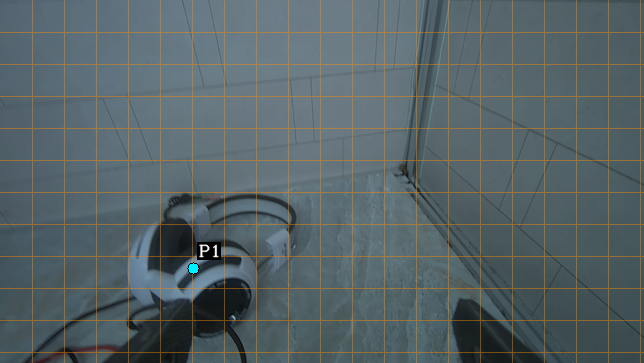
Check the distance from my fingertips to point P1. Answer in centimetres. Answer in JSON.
{"value_cm": 22.7}

